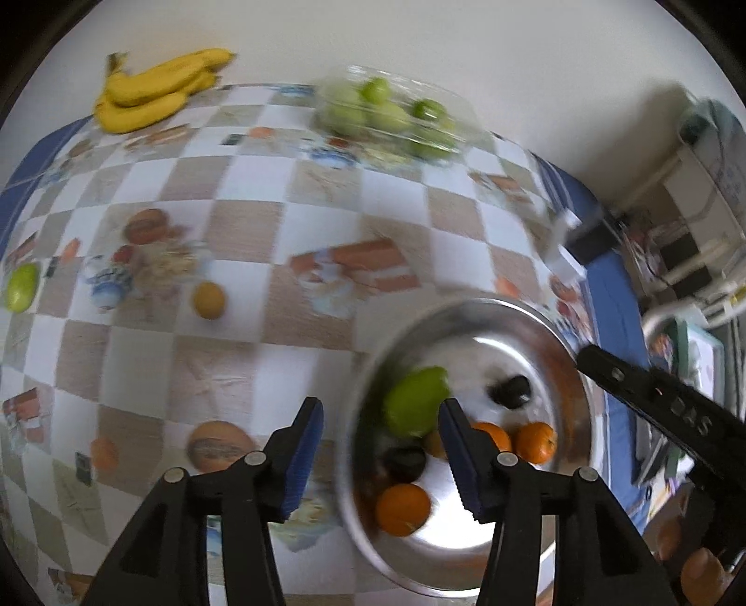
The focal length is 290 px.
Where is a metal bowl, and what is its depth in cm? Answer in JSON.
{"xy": [485, 341], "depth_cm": 22.7}
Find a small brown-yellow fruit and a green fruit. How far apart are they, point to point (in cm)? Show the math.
Small brown-yellow fruit: pixel (208, 299), depth: about 16.4 cm
Green fruit: pixel (413, 402), depth: about 16.7 cm
Gap across the image: about 14.7 cm
Depth gap = 16.7 - 16.4 = 0.3 cm
Distance = sqrt(gap across the image^2 + depth gap^2) = sqrt(14.7^2 + 0.3^2) = 14.7 cm
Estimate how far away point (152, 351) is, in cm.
15.9
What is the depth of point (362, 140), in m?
0.273
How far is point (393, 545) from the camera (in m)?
0.150
